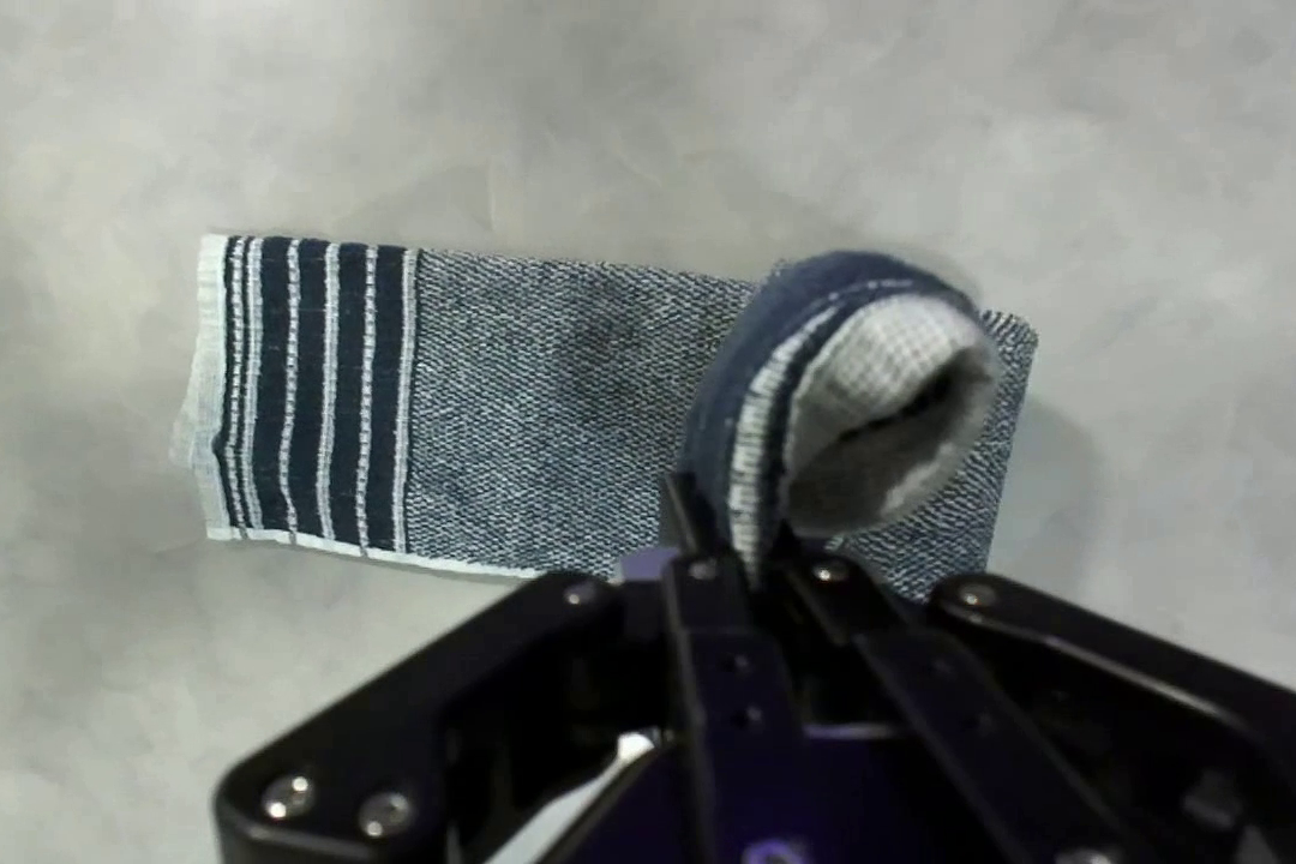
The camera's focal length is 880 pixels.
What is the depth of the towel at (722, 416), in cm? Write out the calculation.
Real span: about 39.4 cm
Endpoints: (188, 387), (1013, 433)
Span in the image = sqrt((1013 - 188)^2 + (433 - 387)^2) = 826 px
Depth = focal length * real span / span in the image = 880 * 39.4 / 826 = 42.0 cm
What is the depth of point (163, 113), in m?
0.453
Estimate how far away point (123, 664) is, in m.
0.488
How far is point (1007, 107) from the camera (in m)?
0.378
